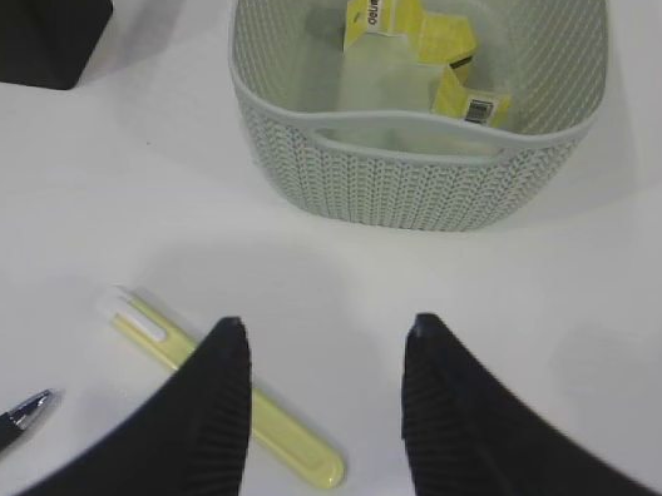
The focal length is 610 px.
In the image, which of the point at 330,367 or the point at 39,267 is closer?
the point at 330,367

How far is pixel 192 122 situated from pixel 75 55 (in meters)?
0.079

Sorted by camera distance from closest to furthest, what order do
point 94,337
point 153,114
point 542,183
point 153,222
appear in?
1. point 542,183
2. point 94,337
3. point 153,222
4. point 153,114

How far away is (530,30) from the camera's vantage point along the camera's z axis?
344mm

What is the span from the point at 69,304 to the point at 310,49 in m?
0.195

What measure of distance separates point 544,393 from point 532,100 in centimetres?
15.2

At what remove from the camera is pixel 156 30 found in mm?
376

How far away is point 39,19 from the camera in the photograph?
0.309 metres

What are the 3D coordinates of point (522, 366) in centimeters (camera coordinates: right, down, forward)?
(8.3, 5.1, 27.4)

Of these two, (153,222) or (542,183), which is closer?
(542,183)

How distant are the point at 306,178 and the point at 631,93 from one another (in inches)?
8.29

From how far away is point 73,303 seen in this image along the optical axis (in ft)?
0.945

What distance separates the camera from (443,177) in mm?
243

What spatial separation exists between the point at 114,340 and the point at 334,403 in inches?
4.01

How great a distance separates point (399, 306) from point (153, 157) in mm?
154

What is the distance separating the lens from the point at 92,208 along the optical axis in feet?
1.029

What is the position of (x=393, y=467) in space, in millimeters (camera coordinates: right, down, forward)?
(25, 87, 254)

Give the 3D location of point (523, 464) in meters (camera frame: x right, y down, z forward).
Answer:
(0.022, 0.024, 0.072)

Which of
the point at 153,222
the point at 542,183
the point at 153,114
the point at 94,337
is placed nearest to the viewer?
the point at 542,183

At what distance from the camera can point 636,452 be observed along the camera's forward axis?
0.840ft

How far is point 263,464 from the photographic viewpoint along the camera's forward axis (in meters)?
0.255

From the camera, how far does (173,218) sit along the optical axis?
1.020 ft

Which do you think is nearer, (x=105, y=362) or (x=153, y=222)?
(x=105, y=362)
